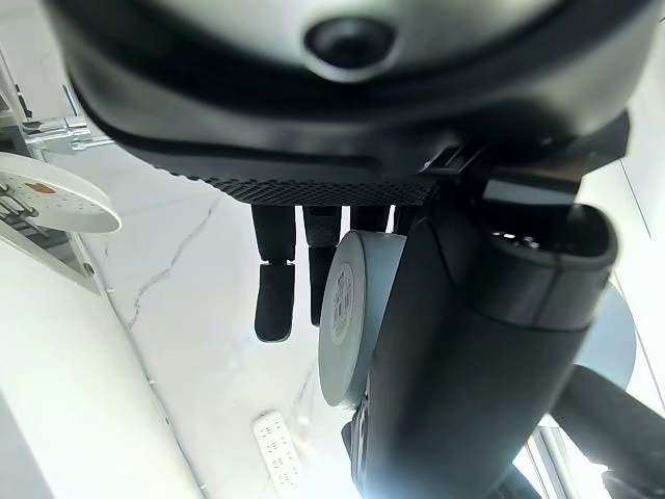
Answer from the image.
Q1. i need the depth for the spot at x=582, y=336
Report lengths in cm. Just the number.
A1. 5.9

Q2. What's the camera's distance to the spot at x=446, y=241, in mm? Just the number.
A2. 62

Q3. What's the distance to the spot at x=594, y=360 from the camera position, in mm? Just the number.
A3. 105

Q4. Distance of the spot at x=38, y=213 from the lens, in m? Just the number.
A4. 0.444

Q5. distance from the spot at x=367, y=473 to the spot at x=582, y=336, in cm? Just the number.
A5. 6.3

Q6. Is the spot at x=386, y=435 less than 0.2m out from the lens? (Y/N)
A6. Y

